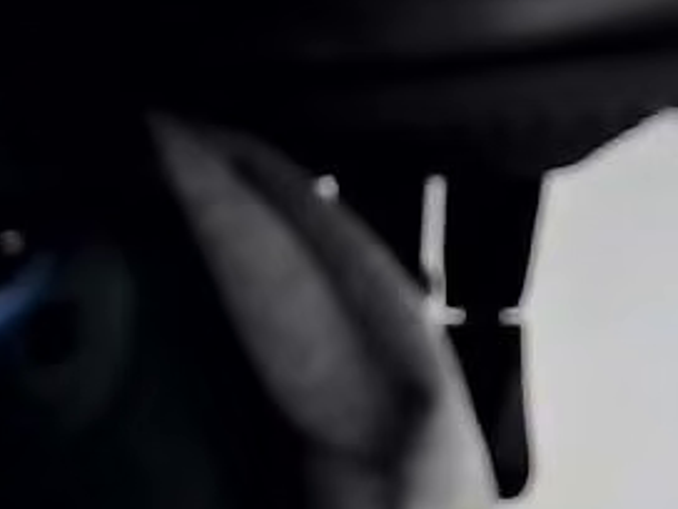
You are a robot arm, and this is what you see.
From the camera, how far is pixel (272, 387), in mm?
63mm.

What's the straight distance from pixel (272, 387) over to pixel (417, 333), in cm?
1.3cm.

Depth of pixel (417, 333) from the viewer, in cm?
6.5cm.

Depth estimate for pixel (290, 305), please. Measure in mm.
63mm.

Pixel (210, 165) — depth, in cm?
6.3cm.

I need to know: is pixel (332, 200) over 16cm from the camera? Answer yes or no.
No.

